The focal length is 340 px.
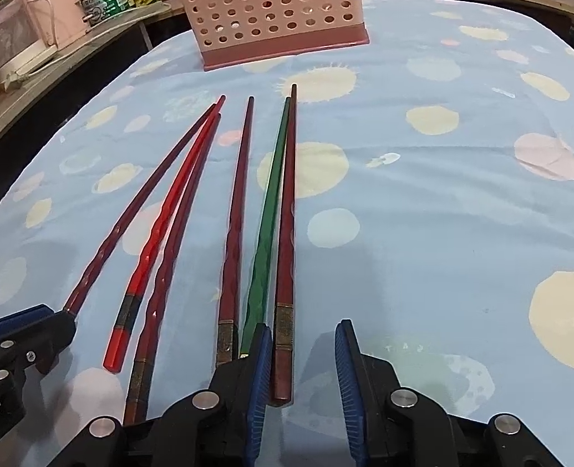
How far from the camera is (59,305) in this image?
0.170 meters

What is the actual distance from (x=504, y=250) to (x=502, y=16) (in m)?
0.470

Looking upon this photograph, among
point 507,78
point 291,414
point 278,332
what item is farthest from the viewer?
point 507,78

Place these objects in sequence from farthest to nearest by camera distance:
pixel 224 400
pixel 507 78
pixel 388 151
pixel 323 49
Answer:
1. pixel 323 49
2. pixel 507 78
3. pixel 388 151
4. pixel 224 400

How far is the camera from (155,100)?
1.080 feet

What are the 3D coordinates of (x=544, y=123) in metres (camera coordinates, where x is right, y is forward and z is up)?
(0.176, 0.180, 0.079)

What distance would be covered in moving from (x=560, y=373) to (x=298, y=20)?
13.85 inches

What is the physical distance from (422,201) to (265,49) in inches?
10.32

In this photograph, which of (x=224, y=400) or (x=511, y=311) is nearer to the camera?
(x=224, y=400)

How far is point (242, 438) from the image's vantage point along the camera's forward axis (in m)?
0.066

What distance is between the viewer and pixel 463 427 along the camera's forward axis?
0.067 m

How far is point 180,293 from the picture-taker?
156mm

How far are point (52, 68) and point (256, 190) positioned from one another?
497 mm

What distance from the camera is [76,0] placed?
571 mm

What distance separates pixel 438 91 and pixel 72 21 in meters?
0.837

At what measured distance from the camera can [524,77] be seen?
0.225 metres

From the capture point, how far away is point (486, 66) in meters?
0.243

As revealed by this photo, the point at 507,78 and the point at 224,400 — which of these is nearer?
the point at 224,400

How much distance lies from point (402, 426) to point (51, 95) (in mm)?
780

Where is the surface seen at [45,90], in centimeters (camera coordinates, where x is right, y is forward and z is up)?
(-38.1, 40.6, 22.7)

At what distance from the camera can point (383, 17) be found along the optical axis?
1.238ft

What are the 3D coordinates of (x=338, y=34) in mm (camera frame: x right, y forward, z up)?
(50, 309, 205)

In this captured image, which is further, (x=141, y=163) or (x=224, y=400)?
(x=141, y=163)
